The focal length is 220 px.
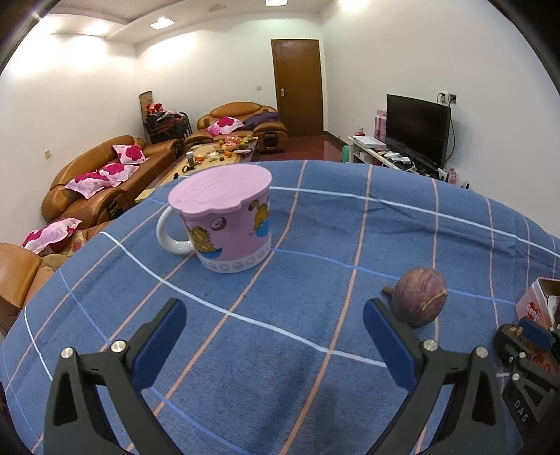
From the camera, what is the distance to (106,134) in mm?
2335

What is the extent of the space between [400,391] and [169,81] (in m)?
4.686

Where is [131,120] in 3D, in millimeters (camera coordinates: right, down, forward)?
(-2640, -2204, 2858)

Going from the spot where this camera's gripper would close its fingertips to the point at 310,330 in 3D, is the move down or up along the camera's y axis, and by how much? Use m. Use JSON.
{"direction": "down", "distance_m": 0.036}

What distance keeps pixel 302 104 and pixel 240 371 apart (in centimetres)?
434.8

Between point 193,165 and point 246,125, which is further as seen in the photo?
point 246,125

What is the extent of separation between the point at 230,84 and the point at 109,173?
2.758 meters

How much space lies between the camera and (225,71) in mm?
2974

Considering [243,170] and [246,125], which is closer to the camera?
[243,170]

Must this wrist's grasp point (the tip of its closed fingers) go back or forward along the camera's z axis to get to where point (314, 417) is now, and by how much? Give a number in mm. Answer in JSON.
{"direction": "back", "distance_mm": 30}

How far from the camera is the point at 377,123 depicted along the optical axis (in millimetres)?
1785

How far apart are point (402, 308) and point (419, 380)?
10.1 centimetres

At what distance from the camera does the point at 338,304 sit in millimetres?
170

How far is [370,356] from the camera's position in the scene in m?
0.129

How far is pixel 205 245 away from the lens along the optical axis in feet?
0.625

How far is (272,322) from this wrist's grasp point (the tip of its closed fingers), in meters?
0.045

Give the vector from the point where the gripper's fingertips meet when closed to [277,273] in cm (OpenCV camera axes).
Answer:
(0.4, -0.1, 7.5)

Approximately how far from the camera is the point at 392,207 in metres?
0.220

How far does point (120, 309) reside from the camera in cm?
17.1

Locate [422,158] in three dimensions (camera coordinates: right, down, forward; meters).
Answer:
(1.096, -0.595, 1.223)

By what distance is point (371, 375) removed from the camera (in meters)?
0.118

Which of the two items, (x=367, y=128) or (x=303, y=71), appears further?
(x=303, y=71)

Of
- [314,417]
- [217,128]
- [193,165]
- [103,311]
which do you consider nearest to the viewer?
[314,417]

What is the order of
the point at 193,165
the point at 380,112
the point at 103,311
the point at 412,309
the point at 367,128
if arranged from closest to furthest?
the point at 412,309
the point at 103,311
the point at 193,165
the point at 380,112
the point at 367,128

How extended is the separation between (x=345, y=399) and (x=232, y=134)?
3.096 meters

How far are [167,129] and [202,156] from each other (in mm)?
2197

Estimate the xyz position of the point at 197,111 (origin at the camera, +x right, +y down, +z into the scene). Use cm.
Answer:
(-144.0, -242.4, 335.0)
